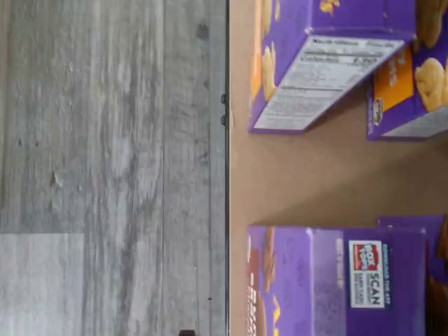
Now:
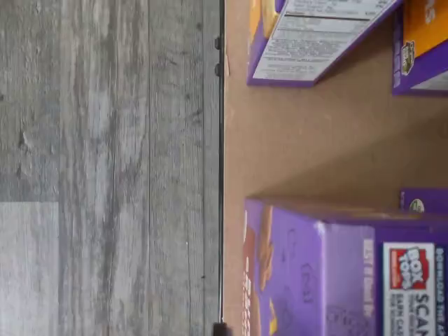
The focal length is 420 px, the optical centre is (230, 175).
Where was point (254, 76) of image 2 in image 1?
[255, 126]
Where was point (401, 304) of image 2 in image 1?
[361, 279]
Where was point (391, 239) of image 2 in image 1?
[354, 238]
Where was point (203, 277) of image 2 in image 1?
[209, 299]
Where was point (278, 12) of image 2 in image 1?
[277, 85]
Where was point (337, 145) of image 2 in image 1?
[323, 182]
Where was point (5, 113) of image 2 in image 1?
[40, 156]
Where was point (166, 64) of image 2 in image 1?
[178, 114]
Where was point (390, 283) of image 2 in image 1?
[354, 266]
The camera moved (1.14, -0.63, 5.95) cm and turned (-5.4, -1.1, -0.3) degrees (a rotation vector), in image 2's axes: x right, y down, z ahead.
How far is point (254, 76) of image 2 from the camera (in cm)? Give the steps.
In image 1: (255, 126)
Lens distortion: small
Without the rotation = (255, 126) rotated by (5.4, 1.1, 0.3) degrees = (264, 85)
Disparity in x = 264 - 254 = 10 px
Pixels from centre = 264 - 230 = 34 px
Depth = (focal length × move right - pixels from centre × move ahead) / disparity = (420 × 1.14 - 34 × 5.95) / 10 = (478.8 - 202.3) / 10 = 276.5 / 10 = 27.6 cm
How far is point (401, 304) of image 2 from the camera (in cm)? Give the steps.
In image 1: (361, 279)
Lens distortion: small
Without the rotation = (361, 279) rotated by (5.4, 1.1, 0.3) degrees = (367, 239)
Disparity in y = 239 - 304 = -65 px
Pixels from centre = 239 - 175 = 64 px
Depth = (focal length × move down - pixels from centre × move ahead) / disparity = (420 × (-0.63) - 64 × 5.95) / (-65) = (-264.6 - 380.8) / (-65) = -645.4 / (-65) = 9.9 cm
